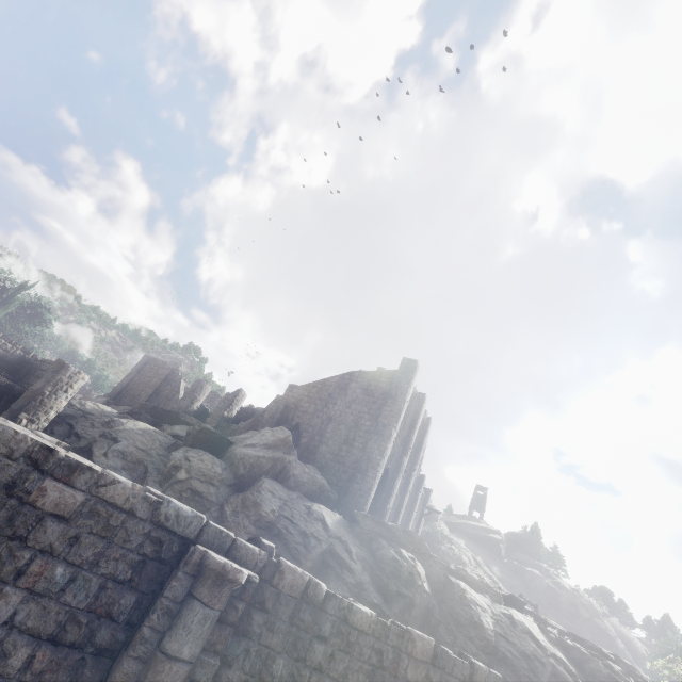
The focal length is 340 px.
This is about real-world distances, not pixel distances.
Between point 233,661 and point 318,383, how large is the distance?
2400 cm

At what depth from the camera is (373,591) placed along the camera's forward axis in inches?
581

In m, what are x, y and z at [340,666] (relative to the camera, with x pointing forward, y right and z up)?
(6.44, -0.01, -6.15)

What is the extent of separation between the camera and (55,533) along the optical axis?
4898mm

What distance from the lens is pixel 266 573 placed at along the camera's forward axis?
20.1 feet

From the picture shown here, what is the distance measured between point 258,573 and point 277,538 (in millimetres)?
10177

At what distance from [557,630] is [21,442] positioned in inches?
1050

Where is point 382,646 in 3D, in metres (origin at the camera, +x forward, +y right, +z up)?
(6.93, 0.83, -6.21)

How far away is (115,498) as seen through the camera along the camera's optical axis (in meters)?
5.30

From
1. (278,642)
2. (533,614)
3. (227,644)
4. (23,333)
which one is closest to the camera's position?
(227,644)

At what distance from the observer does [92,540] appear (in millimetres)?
5074

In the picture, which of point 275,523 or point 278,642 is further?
point 275,523

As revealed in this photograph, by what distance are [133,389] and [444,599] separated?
34.5m

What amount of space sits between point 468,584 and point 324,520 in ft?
27.8

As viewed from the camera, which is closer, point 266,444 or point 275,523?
point 275,523

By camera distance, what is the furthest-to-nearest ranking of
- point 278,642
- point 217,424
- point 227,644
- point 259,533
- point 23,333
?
point 23,333, point 217,424, point 259,533, point 278,642, point 227,644

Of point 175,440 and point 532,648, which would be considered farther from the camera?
point 175,440

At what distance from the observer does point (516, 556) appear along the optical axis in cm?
7094

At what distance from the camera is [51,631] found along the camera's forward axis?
4641mm

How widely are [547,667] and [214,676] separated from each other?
16625mm

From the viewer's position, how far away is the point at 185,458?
56.0ft

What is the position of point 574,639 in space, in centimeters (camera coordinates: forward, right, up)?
(1892, 1298, -1659)

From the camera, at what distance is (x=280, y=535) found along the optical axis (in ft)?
49.4
